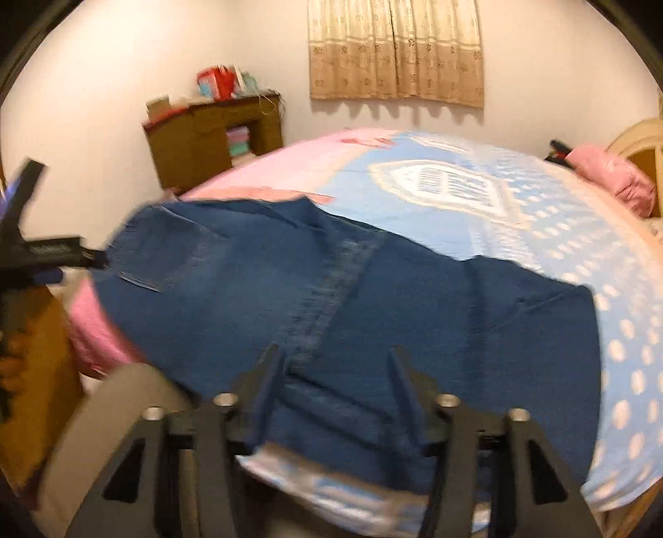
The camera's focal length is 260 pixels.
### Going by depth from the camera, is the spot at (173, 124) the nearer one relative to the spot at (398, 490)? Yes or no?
No

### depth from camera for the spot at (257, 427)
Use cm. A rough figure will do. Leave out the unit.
6

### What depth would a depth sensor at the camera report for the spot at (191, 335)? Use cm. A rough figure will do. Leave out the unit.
17

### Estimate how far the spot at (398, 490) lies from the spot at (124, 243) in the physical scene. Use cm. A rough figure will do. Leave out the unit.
42

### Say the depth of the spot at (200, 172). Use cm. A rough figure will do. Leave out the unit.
139

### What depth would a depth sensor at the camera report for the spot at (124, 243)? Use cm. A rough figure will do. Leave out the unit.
28

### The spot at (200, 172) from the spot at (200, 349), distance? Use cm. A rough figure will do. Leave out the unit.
166

